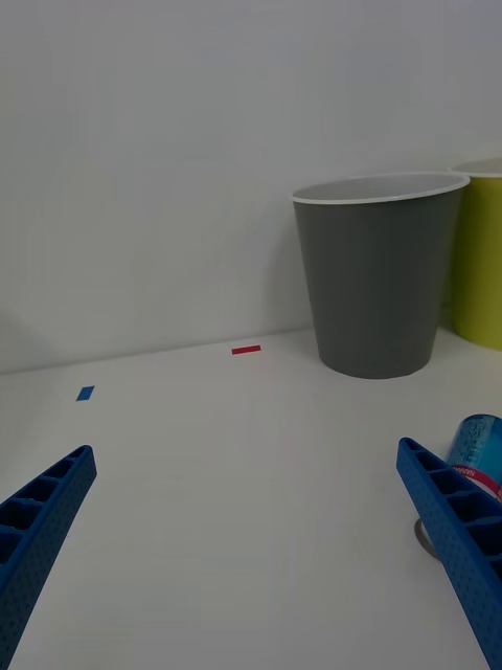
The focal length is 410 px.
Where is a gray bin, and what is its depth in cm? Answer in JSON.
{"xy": [375, 268], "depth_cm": 45.4}
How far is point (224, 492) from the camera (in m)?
0.39
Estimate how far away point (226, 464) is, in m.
0.42
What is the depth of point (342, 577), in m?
0.30
